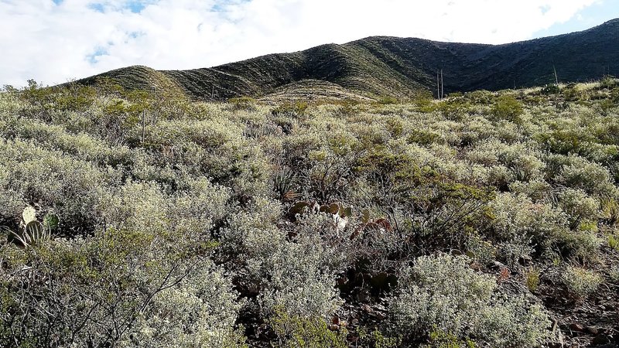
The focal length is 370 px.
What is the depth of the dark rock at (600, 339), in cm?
361.9
